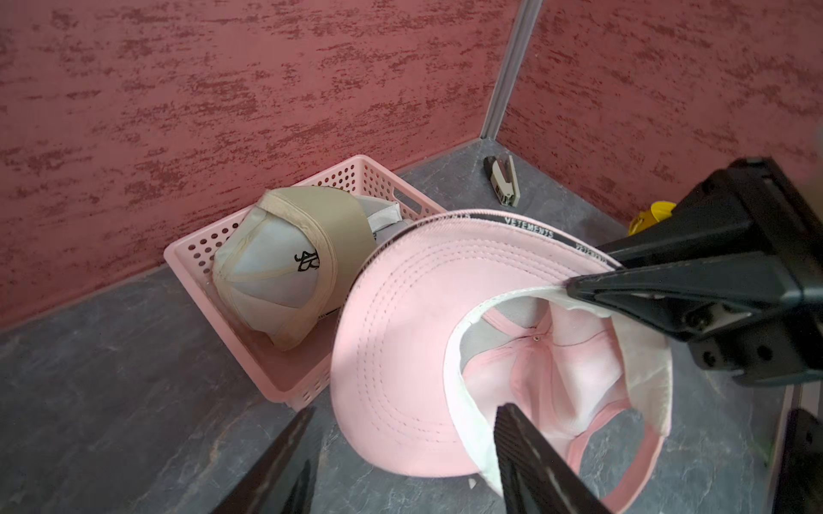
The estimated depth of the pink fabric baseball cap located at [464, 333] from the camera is 19.4 centimeters.
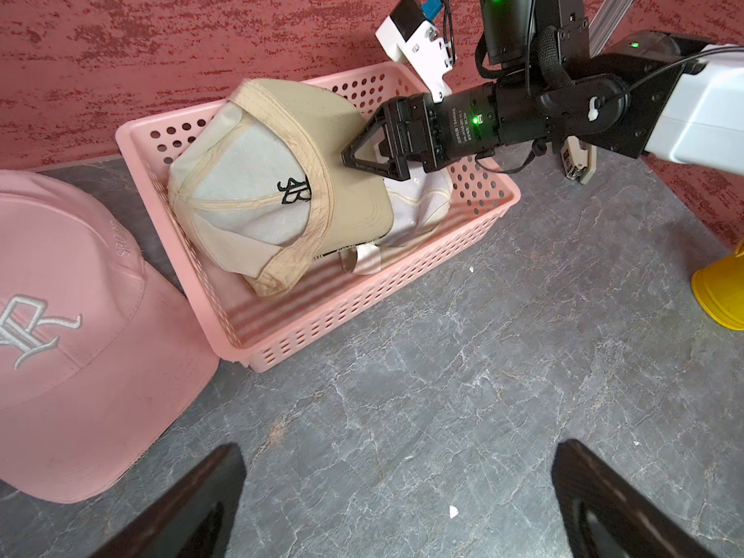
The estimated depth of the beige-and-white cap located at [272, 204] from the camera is 34.9 centimeters.
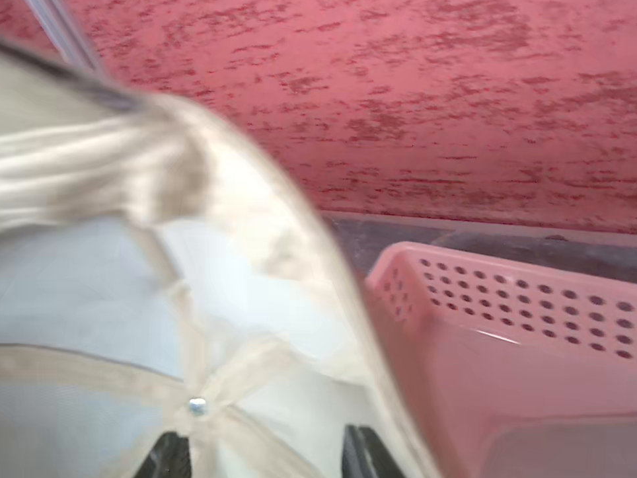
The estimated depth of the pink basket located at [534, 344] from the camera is 34.9 centimeters.
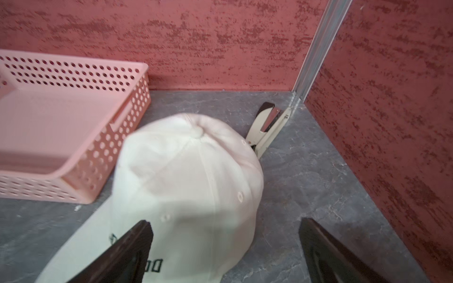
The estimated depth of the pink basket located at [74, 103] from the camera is 34.6 centimeters.
